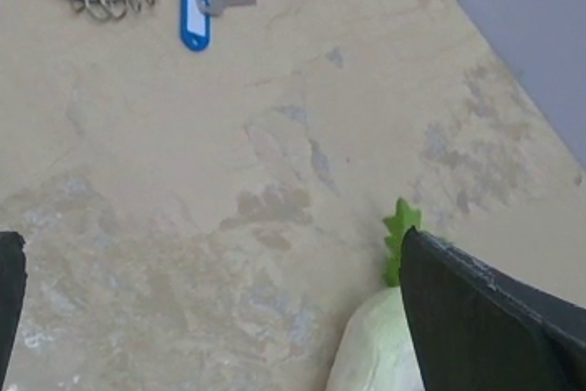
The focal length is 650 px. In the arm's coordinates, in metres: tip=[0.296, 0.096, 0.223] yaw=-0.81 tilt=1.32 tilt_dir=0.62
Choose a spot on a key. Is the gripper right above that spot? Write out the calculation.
Key: at (196, 18)
Where the gripper would land: (16, 351)
Gap right in the image ~ 0.093 m
Gap up in the image ~ 0.225 m
Image right, in the arm's axes = (cos(yaw), sin(yaw)) = (cos(-0.81), sin(-0.81)) = (0.689, -0.724)
Image up, in the arm's axes = (-sin(yaw), cos(yaw)) = (0.724, 0.689)
Move = gap right * image right + gap up * image up = 0.093 * (0.689, -0.724) + 0.225 * (0.724, 0.689) = (0.227, 0.088) m
Target = tip + move = (0.296, 0.096) + (0.227, 0.088) = (0.523, 0.184) m
Length of the move = sqrt(0.227**2 + 0.088**2) = 0.243 m
Lined up (within 0.02 m)? 0.243 >= 0.02, so no
